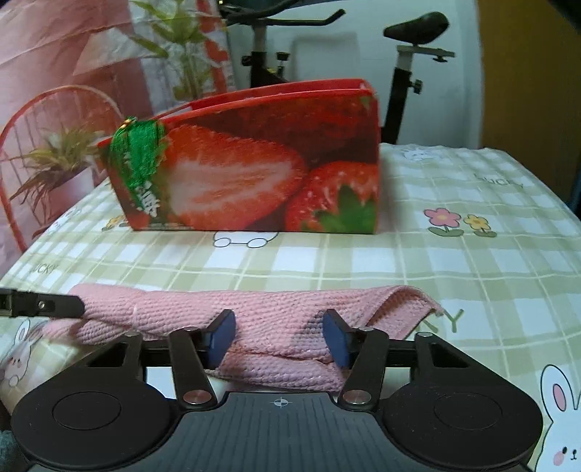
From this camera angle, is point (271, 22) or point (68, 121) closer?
point (68, 121)

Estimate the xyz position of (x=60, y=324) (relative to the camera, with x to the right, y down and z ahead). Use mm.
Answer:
(-181, 59, 166)

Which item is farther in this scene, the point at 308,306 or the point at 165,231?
the point at 165,231

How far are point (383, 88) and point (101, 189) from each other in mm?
1154

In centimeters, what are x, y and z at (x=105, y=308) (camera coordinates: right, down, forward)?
(-13.0, 4.1, 17.2)

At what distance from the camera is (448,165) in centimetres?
34.7

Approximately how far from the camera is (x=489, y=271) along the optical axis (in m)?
0.174

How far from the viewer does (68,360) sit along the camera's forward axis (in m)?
0.172

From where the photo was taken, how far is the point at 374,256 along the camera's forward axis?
0.218 m

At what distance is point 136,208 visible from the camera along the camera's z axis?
0.991 ft

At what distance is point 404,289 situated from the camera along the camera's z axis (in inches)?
5.51

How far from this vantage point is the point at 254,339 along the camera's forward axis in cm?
14.0

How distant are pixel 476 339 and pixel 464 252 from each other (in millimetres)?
93

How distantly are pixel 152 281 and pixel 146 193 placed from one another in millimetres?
108

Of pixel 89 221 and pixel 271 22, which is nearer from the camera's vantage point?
pixel 89 221

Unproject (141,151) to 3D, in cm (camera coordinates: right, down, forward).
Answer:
(-13.3, -9.9, 22.6)

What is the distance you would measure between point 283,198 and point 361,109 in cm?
10.4

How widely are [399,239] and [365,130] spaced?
4.03 inches

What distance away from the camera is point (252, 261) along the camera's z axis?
24.1 cm

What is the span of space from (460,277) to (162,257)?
0.280 m

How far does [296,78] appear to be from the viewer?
1146 millimetres

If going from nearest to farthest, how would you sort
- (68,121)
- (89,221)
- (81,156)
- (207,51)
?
(89,221), (68,121), (81,156), (207,51)

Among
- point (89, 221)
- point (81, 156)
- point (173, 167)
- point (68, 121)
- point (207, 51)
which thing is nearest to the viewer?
point (173, 167)
